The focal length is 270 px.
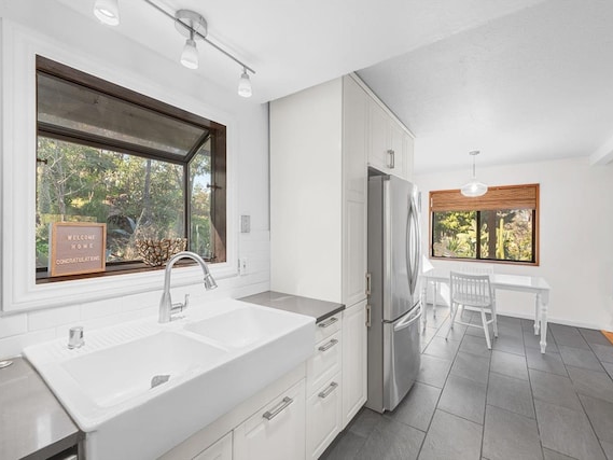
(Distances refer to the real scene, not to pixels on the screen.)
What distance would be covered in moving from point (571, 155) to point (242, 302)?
4.80m

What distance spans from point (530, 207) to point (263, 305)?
4534 millimetres

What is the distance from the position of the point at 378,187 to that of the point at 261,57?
3.67ft

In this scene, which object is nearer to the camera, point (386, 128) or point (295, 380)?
point (295, 380)

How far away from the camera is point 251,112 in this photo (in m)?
1.98

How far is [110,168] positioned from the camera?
151 cm

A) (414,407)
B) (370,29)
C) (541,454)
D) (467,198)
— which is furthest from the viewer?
(467,198)

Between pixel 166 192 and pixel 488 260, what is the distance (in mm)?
4842

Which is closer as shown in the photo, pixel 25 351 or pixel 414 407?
pixel 25 351

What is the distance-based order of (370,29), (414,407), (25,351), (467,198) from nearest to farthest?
1. (25,351)
2. (370,29)
3. (414,407)
4. (467,198)

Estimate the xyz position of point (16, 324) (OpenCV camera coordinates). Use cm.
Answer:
(-108, 35, 105)

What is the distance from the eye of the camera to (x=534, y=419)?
76.3 inches

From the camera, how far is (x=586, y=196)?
3752mm

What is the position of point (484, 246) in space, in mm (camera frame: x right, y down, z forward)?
(3033, 274, 4581)

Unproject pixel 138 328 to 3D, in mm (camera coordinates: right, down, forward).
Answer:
(-766, 449, 1272)

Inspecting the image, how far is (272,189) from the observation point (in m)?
2.06

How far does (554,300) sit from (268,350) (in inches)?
188

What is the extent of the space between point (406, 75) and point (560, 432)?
266 cm

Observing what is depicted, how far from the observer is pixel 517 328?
374cm

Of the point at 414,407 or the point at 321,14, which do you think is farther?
the point at 414,407

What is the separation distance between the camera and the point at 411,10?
1110 millimetres

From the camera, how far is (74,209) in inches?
54.3

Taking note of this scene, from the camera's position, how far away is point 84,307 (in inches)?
47.6
